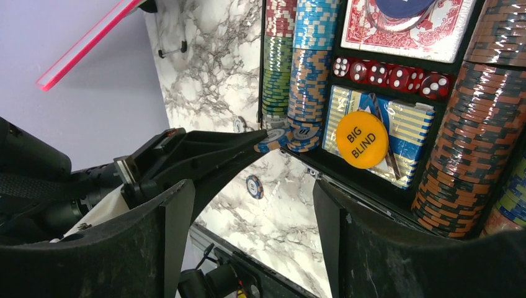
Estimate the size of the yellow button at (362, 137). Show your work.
Physical size ≈ 4.8 cm
Edges: (362, 111), (362, 168)
Size in pixels = 168 − 111 = 57 px
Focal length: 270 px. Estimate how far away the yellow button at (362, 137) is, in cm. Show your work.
Depth = focal length × physical size / size in pixels = 270 × 4.8 / 57 = 22.7 cm
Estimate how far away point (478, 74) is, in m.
0.146
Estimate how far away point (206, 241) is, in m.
0.737
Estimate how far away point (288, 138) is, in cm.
26.6
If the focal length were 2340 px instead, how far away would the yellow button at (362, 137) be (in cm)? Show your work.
Depth = focal length × physical size / size in pixels = 2340 × 4.8 / 57 = 197.1 cm
